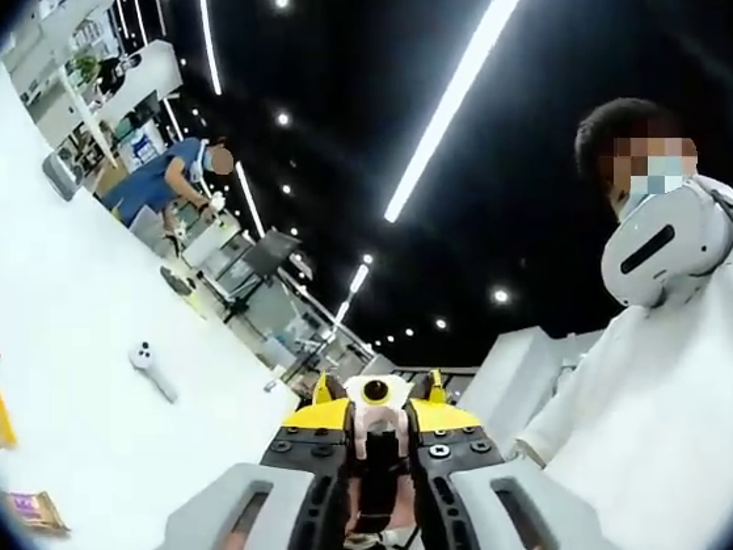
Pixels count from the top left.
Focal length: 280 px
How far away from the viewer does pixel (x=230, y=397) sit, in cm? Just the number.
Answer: 68.5
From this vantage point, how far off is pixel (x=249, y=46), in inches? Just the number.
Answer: 96.7
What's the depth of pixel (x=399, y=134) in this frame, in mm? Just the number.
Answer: 2454
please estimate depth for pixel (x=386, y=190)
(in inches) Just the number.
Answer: 125.4
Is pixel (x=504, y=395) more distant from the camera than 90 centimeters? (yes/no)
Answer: yes
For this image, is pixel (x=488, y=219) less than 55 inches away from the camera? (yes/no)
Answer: no
